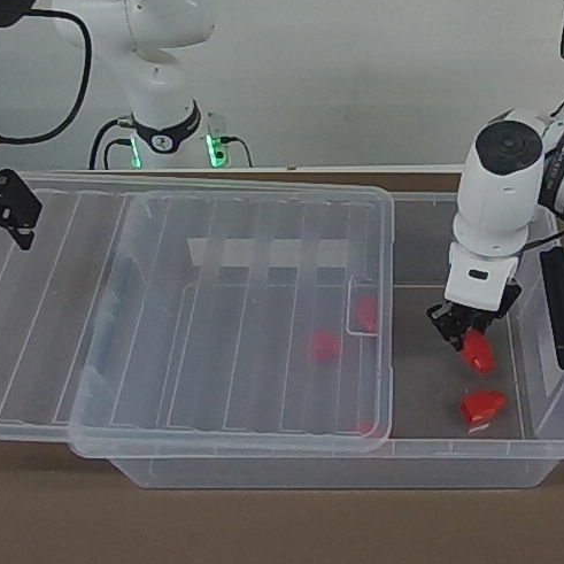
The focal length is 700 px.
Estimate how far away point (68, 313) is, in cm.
84.6
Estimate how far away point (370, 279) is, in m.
0.885
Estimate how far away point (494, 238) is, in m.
0.778
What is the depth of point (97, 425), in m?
0.762
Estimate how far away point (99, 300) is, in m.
0.858
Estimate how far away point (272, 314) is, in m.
0.849
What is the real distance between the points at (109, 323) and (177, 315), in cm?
8.3
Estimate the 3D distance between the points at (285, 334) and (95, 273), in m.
0.258
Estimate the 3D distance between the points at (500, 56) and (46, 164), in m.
1.294
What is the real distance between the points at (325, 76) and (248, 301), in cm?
113.1
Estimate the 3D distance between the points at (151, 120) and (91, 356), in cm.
58.8
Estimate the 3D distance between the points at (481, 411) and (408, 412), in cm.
10.3
